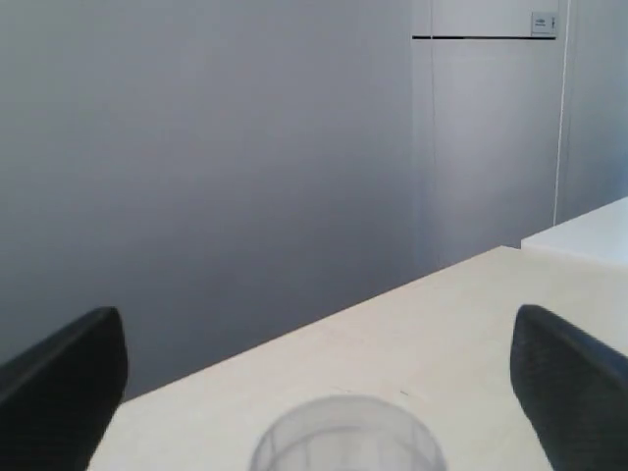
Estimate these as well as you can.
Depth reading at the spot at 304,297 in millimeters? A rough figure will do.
1013

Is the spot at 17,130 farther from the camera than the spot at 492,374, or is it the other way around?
spot at 17,130

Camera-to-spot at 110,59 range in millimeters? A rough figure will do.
715

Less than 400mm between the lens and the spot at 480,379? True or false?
false

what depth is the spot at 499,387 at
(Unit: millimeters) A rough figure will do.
480

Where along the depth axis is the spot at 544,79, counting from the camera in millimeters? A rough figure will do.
1505

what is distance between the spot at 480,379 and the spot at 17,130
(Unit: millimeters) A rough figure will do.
657

